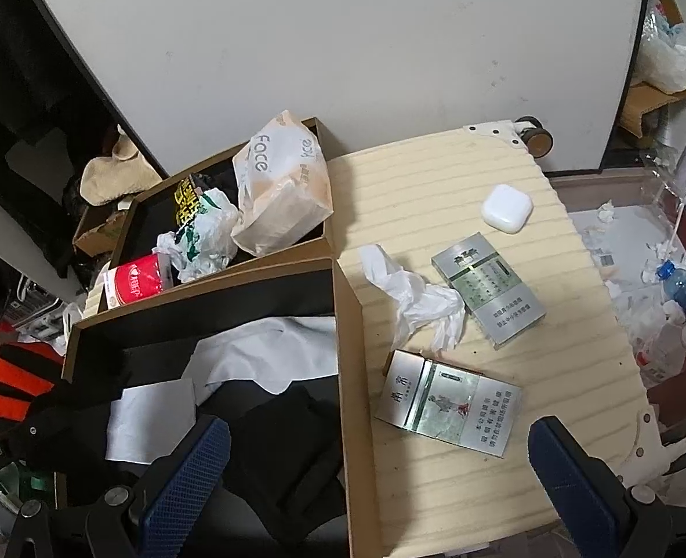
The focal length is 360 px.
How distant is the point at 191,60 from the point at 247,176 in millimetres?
199

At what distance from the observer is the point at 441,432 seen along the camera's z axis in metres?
0.232

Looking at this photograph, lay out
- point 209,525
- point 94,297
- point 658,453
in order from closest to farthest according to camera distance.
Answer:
point 658,453 < point 209,525 < point 94,297

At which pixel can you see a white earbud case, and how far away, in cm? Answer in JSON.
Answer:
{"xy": [507, 206], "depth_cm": 31.1}

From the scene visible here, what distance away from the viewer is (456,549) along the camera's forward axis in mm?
198

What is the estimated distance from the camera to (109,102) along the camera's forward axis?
36.2 centimetres

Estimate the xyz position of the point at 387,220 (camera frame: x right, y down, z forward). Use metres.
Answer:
(0.044, -0.060, 0.360)

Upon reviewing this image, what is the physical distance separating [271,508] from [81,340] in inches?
10.87

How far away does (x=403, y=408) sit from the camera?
243 millimetres

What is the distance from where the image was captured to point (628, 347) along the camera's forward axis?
0.233 m

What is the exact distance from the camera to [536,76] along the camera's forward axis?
37.5 cm

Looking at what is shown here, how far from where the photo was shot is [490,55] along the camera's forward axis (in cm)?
35.9

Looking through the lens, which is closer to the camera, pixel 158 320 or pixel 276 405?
pixel 276 405

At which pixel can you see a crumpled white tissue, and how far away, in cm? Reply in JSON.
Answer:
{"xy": [419, 300], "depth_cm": 26.9}

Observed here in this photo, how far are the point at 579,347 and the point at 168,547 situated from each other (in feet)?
0.996

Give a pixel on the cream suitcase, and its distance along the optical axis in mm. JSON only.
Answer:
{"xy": [494, 503], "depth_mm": 206}

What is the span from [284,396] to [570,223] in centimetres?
32.0

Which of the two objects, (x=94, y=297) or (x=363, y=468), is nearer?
(x=363, y=468)

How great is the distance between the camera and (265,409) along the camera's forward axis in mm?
280

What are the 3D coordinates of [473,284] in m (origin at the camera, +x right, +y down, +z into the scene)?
(0.108, 0.003, 0.285)
